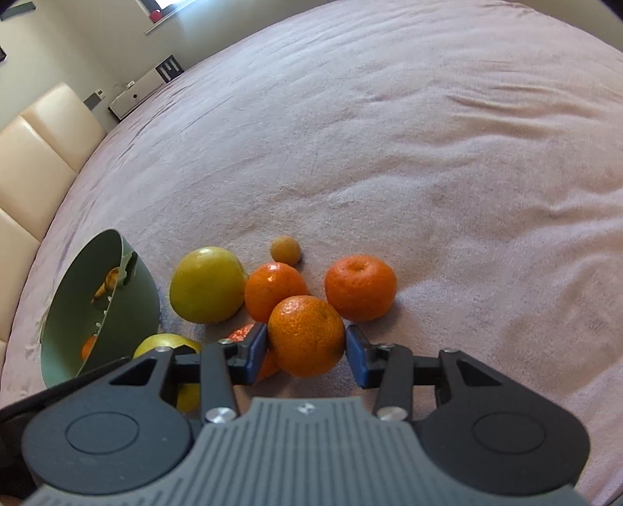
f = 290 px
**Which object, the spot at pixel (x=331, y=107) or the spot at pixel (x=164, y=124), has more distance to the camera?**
spot at pixel (x=164, y=124)

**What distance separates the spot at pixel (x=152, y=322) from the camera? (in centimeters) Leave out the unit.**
25

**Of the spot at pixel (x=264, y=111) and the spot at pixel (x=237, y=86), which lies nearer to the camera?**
spot at pixel (x=264, y=111)

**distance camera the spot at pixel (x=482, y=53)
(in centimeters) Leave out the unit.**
31

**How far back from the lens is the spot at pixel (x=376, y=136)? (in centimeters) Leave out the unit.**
29

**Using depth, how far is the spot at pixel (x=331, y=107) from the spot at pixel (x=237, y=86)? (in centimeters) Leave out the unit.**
39

